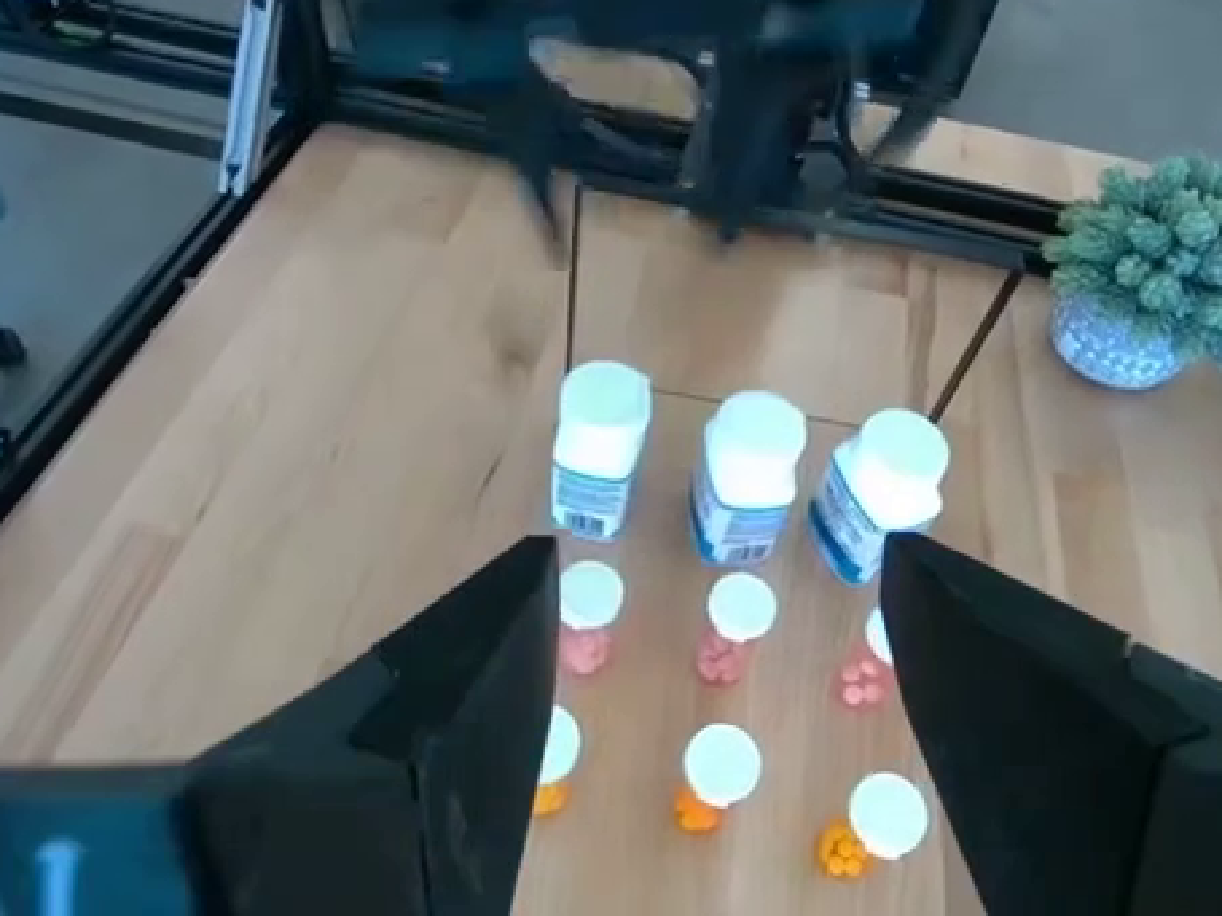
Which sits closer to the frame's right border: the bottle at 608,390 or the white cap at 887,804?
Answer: the white cap
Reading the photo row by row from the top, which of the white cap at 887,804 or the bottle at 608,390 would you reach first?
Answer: the bottle
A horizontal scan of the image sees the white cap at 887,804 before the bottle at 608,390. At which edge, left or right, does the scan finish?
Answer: left
